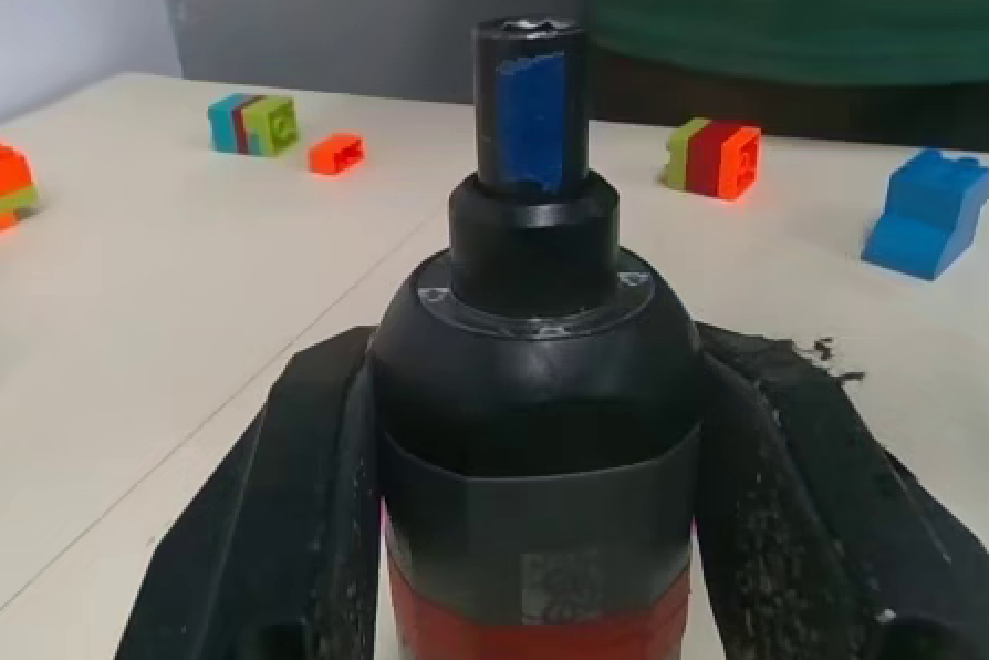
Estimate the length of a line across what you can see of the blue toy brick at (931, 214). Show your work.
Physical size: about 5.0 cm
Endpoints: (909, 272), (952, 160)
Size in the image = sqrt((952 - 909)^2 + (272 - 160)^2) = 120 px
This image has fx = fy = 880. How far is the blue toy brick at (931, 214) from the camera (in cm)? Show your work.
Distance from the camera = focal length * physical size / size in the image = 880 * 5.0 / 120 = 36.7 cm
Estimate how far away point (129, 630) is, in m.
0.06
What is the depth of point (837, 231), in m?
0.41
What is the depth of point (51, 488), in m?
0.29
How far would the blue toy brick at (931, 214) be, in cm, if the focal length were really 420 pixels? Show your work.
Distance from the camera = focal length * physical size / size in the image = 420 * 5.0 / 120 = 17.5 cm
